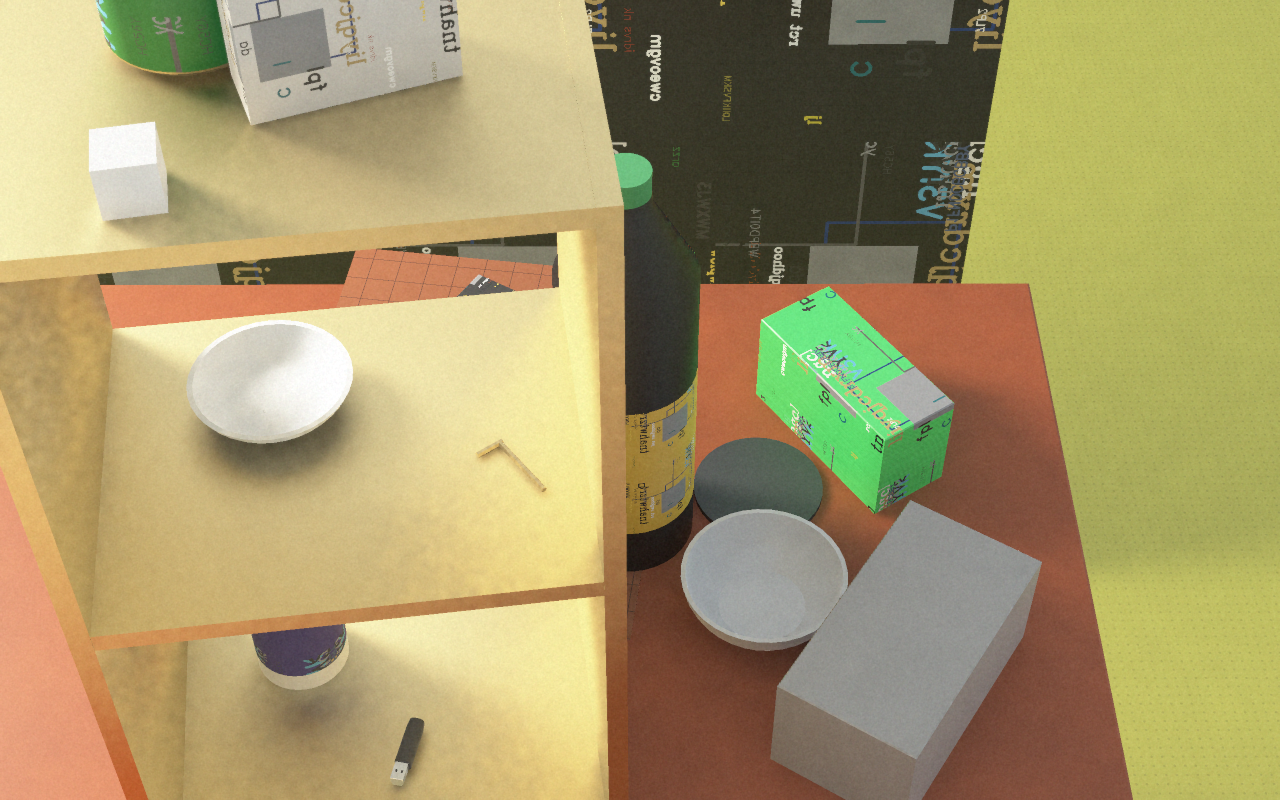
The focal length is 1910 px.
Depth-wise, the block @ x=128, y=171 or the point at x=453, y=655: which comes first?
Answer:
The block @ x=128, y=171.
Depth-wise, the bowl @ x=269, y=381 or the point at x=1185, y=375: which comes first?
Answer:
The bowl @ x=269, y=381.
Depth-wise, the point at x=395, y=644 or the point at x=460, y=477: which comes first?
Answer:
The point at x=460, y=477.
